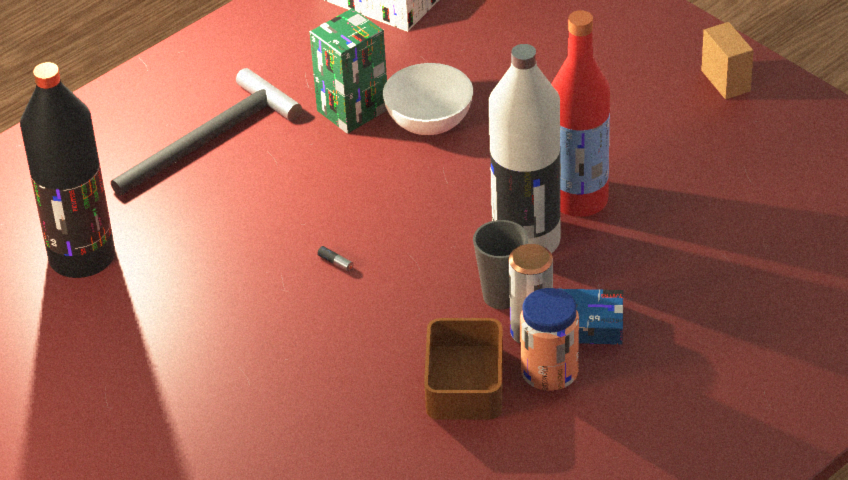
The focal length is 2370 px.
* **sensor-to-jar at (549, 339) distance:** 2.82m
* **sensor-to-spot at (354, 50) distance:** 3.17m
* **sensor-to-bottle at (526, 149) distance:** 2.92m
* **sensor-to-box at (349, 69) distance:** 3.18m
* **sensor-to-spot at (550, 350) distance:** 2.83m
